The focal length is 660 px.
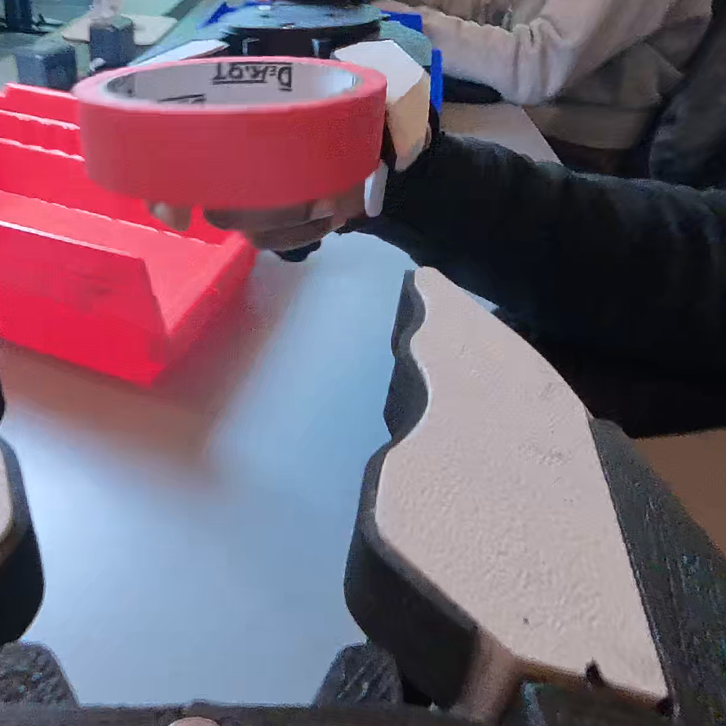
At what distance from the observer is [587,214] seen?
413 mm

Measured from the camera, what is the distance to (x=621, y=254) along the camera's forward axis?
422 millimetres

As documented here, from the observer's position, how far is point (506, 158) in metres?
0.398

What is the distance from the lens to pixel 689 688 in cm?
7.1

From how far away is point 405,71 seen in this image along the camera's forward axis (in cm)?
23.6

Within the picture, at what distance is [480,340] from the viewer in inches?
4.34

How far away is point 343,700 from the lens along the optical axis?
63mm

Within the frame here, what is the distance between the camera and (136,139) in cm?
15.8

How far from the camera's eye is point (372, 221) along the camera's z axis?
0.390 metres
